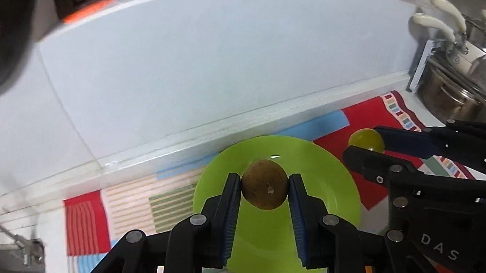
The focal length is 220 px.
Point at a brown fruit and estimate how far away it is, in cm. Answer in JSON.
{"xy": [265, 189], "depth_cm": 10.7}
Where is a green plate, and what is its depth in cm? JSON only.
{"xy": [323, 178], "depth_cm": 29.4}
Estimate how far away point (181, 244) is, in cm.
6.0
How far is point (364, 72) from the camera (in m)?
0.395
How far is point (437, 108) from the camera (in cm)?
41.4
